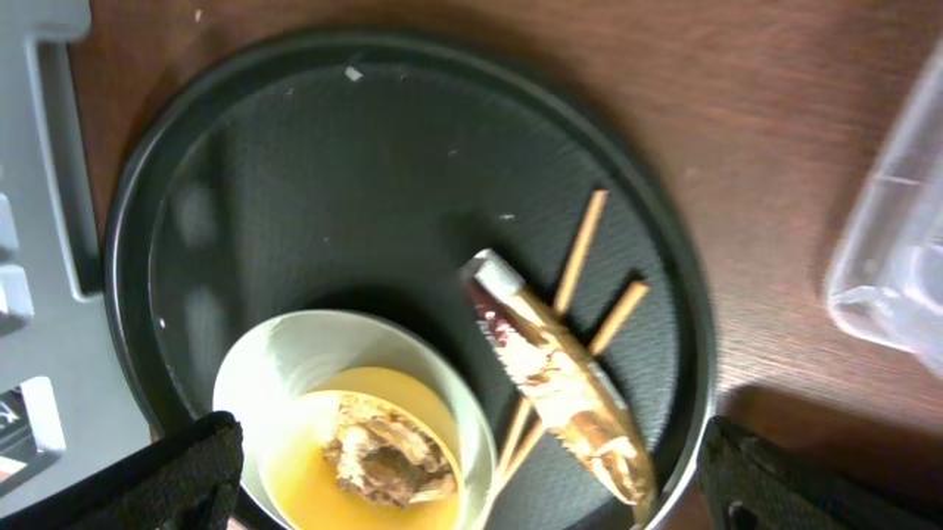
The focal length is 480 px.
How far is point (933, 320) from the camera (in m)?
0.219
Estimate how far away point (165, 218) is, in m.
0.292
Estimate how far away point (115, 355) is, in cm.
31.8
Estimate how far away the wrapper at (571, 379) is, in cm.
25.6
